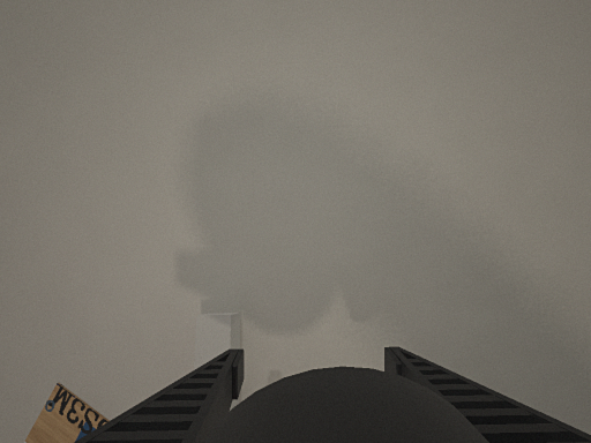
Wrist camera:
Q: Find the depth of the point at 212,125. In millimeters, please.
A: 223mm from the camera.
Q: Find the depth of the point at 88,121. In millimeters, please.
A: 244mm from the camera.
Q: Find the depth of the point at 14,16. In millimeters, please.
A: 295mm from the camera.
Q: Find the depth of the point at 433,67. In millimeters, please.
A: 204mm from the camera.
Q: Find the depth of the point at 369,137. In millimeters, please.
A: 199mm from the camera.
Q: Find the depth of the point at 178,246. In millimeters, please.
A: 203mm from the camera.
